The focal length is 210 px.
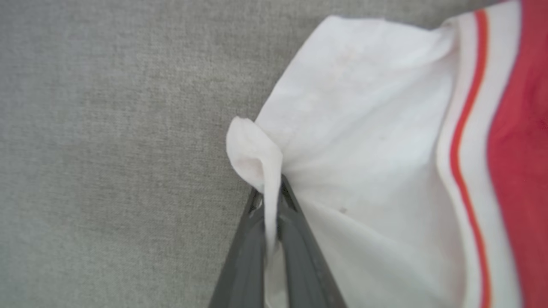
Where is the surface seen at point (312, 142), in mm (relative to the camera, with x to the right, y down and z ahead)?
(16, -2, 87)

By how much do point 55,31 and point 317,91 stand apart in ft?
0.414

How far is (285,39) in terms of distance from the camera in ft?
0.268

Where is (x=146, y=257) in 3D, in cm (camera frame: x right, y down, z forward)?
(-6.3, 5.5, 10.3)

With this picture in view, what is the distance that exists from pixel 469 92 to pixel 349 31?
5.1 cm

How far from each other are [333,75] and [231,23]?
1.80 inches

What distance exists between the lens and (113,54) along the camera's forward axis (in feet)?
0.297

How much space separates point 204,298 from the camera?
0.339 ft

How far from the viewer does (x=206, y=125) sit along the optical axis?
8.9 cm

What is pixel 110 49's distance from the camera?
0.297ft

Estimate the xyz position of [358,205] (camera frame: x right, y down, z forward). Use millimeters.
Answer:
(37, 25, 89)

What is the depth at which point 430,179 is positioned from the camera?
85mm

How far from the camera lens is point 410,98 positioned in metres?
0.081

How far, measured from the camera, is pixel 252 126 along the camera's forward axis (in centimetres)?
8.7

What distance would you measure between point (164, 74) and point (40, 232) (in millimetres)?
117

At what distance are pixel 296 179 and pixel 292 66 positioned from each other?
0.152ft

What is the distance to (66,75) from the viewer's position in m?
0.095

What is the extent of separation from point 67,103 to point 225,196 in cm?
8.9
